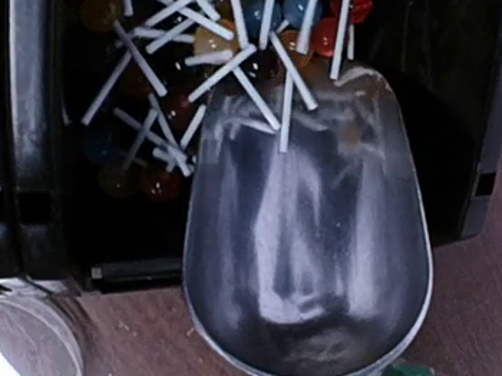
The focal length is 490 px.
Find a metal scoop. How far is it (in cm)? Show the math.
Position in the image: (310, 257)
Edge pixels: (185, 253), (422, 208)
Apparent size = √((422 - 185)² + (253 - 208)²) = 241 px
True size ≈ 6.2 cm
Depth = focal length · true size / apparent size = 490 · 6.2 / 241 = 12.6 cm
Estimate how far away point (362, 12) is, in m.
0.16
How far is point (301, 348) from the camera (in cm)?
10.7
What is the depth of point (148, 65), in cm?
14.2
